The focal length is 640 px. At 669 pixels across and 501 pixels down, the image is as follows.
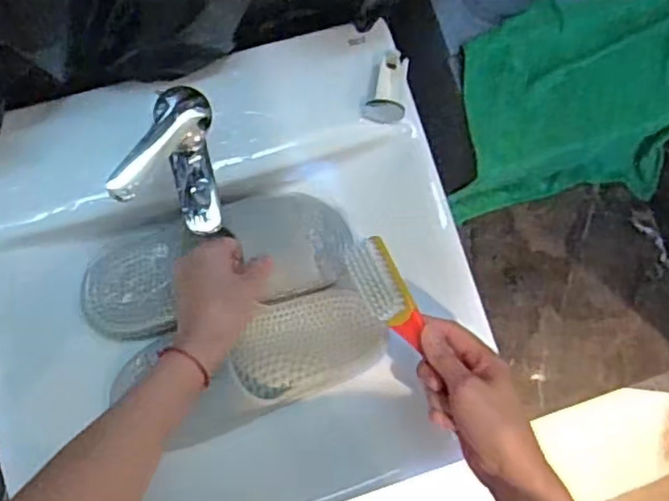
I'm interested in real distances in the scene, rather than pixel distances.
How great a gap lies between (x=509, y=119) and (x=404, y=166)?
11.6 cm

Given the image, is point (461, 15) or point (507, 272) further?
point (507, 272)

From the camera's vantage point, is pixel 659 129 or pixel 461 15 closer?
pixel 461 15

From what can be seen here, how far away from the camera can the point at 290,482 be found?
0.568 meters

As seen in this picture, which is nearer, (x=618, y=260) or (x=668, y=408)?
(x=618, y=260)

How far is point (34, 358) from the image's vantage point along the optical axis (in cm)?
53.3

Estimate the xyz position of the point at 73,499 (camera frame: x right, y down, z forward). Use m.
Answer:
(-0.148, 0.141, 0.340)

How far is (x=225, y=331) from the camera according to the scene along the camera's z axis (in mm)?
477

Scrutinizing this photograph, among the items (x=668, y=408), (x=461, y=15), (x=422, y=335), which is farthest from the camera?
(x=668, y=408)

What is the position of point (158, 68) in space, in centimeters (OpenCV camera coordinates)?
(-15.8, -16.1, 54.8)

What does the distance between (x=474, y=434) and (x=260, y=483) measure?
21.0cm

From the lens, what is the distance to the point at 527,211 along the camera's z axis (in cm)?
76.5

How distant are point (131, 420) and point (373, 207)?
1.064 ft

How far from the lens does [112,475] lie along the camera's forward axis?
0.367 m

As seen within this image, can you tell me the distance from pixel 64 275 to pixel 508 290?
18.99 inches

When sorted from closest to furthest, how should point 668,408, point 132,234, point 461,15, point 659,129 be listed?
point 132,234 → point 461,15 → point 659,129 → point 668,408

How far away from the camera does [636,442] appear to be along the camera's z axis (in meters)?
1.495

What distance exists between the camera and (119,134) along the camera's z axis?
1.842 ft

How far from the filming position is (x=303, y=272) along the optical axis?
61.1 centimetres

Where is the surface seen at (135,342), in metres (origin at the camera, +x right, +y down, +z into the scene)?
(-0.188, 0.086, 0.573)

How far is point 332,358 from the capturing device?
594mm

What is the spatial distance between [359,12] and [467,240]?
0.978 ft

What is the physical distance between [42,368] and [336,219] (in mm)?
308
